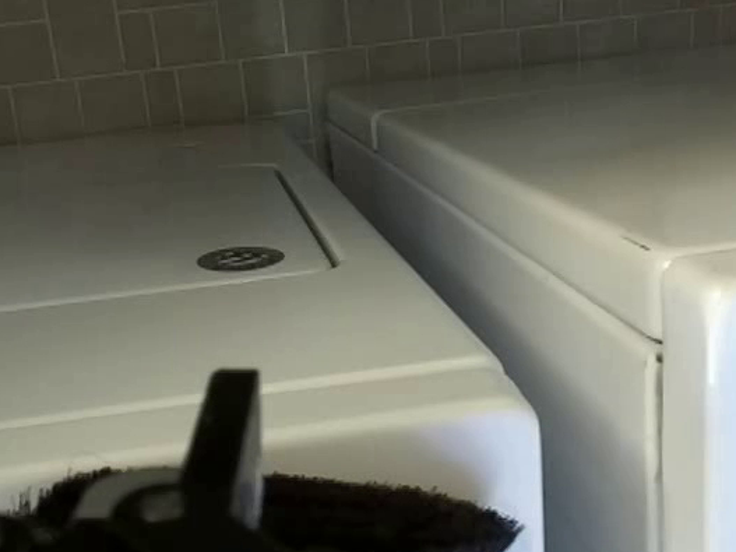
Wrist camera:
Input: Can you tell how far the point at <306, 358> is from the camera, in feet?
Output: 1.4 feet
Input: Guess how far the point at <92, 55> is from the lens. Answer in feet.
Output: 4.0 feet
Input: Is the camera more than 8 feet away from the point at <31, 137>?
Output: No
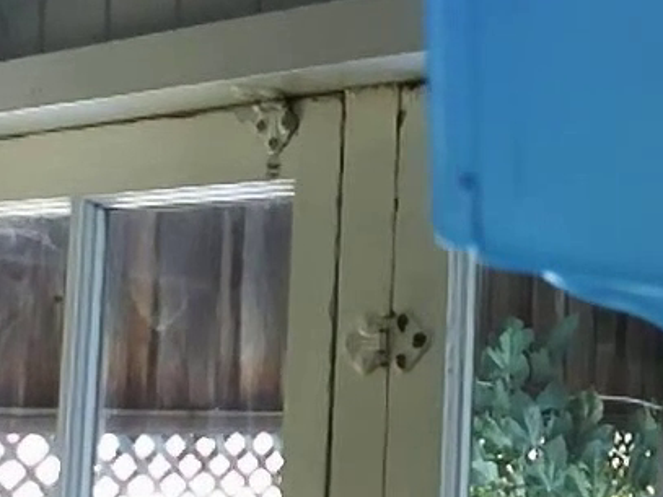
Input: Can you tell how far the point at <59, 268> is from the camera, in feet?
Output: 3.7 feet
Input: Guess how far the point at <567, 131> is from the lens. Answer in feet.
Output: 0.5 feet
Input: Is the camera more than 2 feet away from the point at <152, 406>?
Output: Yes
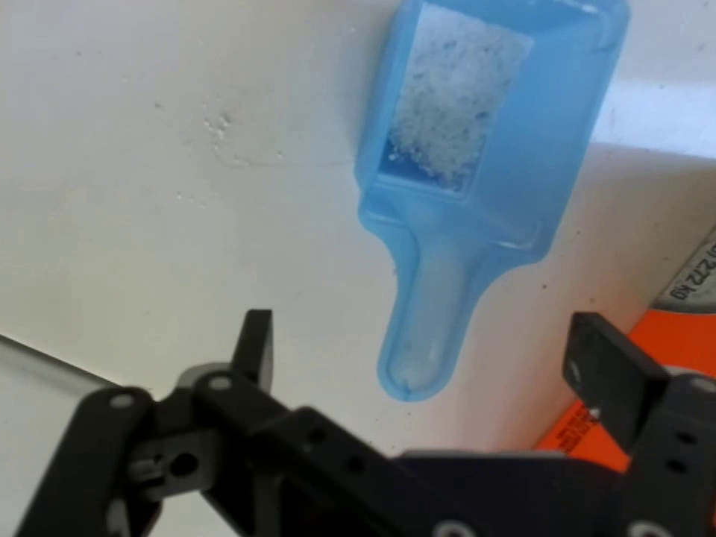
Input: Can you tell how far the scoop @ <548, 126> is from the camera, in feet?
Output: 0.7 feet
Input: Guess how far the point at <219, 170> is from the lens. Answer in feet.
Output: 0.6 feet
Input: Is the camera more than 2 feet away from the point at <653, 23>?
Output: No
